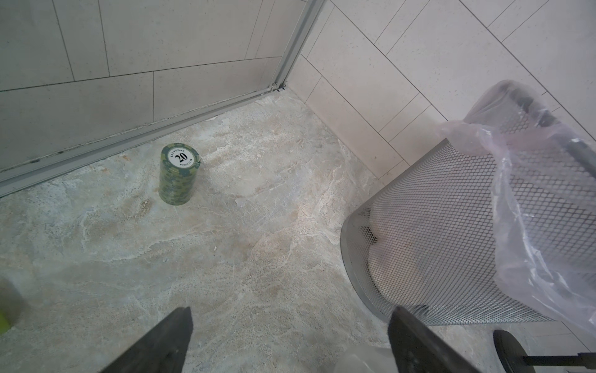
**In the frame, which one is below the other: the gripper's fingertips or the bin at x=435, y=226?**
the gripper's fingertips

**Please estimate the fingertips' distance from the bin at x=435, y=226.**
roughly 0.245 m

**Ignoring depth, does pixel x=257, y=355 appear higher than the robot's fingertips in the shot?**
no

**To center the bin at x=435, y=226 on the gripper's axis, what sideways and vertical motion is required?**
right 0.182 m; down 0.060 m

